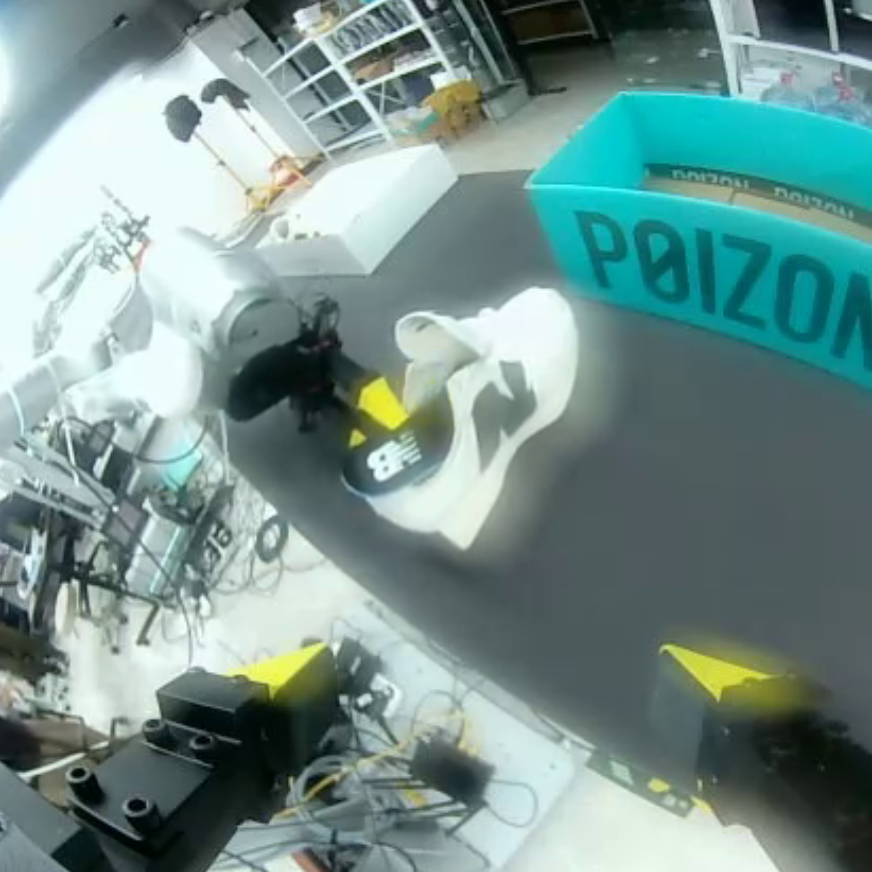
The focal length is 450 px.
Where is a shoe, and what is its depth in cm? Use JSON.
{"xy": [495, 374], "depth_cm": 36.9}
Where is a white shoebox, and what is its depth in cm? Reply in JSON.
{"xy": [357, 211], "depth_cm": 67.0}
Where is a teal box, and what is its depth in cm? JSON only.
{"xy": [792, 285], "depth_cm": 28.5}
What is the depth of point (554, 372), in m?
0.412
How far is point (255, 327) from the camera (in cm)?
32.2
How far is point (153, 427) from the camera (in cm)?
264.7
